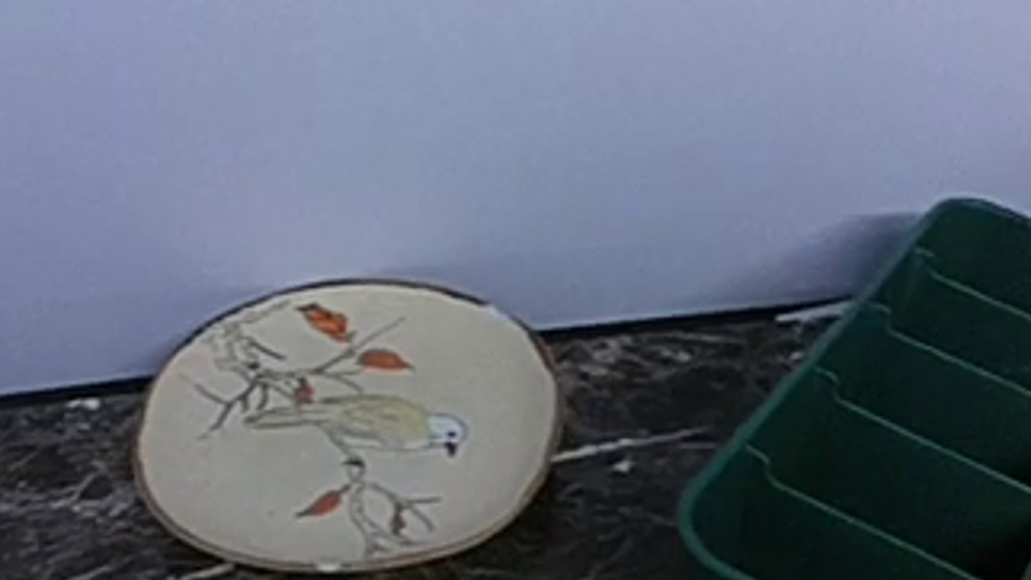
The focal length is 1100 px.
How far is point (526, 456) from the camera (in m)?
0.481
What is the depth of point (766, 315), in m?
0.621
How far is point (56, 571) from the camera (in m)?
0.441
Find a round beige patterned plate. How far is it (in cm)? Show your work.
Pixel: (369, 421)
Edges: (142, 427), (558, 427)
Size in the image = 558 - 142 = 416 px
Actual size ~ 19.3 cm
Distance = focal length * actual size / size in the image = 1100 * 19.3 / 416 = 51.0 cm
